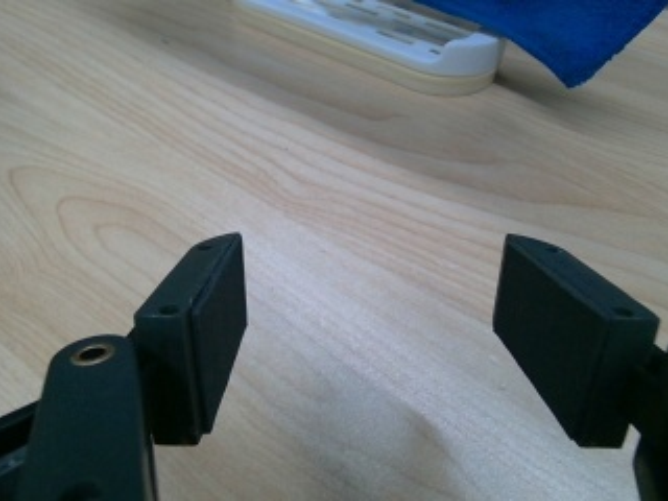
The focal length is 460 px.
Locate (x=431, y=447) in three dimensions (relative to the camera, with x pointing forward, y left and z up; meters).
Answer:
(0.117, -0.025, -0.051)

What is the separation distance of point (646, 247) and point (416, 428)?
0.117 metres

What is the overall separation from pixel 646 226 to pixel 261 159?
0.504 feet

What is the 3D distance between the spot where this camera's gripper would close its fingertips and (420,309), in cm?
3.9

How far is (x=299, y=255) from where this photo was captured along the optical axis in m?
0.155

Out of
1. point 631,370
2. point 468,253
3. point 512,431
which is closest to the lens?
point 631,370

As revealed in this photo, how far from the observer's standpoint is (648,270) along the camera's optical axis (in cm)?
16.2

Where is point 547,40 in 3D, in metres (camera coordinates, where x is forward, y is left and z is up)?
(0.198, -0.094, 0.092)

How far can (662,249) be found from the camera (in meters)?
0.168

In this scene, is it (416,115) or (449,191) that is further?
(416,115)

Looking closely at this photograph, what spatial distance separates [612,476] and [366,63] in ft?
0.657

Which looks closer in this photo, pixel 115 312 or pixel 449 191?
pixel 115 312

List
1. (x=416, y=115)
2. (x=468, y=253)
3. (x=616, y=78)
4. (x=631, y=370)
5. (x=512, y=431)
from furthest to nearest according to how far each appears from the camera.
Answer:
(x=616, y=78) > (x=416, y=115) > (x=468, y=253) > (x=512, y=431) > (x=631, y=370)

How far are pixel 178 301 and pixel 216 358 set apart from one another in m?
0.014

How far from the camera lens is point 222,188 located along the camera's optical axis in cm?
17.4

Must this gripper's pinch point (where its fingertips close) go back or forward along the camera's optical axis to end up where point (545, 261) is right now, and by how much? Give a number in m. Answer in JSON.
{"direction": "back", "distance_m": 0.027}

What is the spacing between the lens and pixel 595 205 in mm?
181

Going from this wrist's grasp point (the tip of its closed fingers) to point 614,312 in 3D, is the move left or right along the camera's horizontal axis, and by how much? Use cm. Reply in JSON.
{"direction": "right", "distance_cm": 3.4}

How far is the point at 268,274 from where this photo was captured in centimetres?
15.0

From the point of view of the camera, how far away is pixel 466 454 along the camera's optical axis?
117mm

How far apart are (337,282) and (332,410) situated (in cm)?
4.2

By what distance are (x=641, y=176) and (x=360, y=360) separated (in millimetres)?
154

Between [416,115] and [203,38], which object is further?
[203,38]

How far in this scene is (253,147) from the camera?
0.191m

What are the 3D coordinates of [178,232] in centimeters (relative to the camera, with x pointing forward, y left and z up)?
(15.9, 5.5, 0.6)

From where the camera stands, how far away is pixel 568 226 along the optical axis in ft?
0.566

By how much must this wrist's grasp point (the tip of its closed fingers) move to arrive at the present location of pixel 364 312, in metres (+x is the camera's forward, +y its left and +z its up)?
(0.030, -0.001, -0.013)
